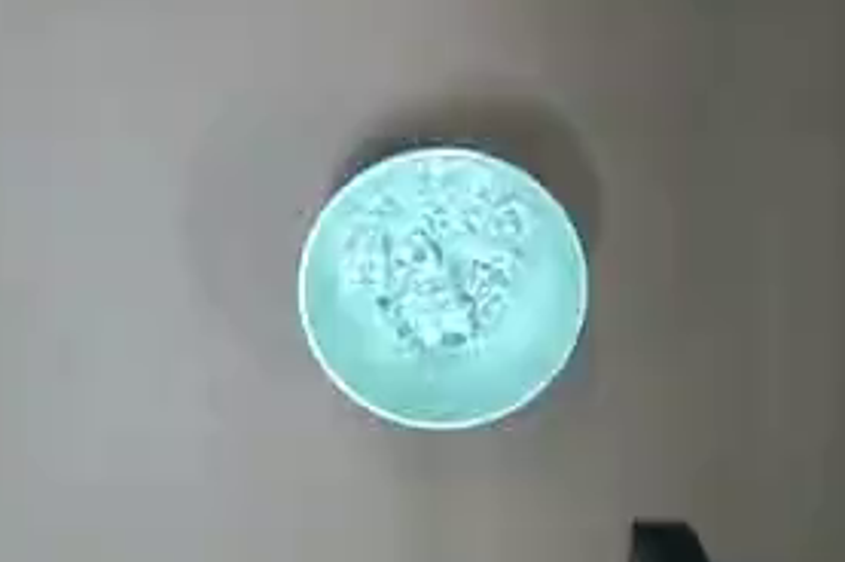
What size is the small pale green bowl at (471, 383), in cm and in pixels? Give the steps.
True size: about 13.7 cm
Edge pixels: (300, 288), (587, 288)
Size in the image = 587 - 300 = 287 px
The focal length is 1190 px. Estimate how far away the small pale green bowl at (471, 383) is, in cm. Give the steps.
Distance = focal length * true size / size in the image = 1190 * 13.7 / 287 = 56.8 cm
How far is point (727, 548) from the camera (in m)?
0.622
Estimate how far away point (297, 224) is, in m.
0.605
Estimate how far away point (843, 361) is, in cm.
60.7
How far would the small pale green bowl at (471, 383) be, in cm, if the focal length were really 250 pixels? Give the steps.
Distance = focal length * true size / size in the image = 250 * 13.7 / 287 = 11.9 cm
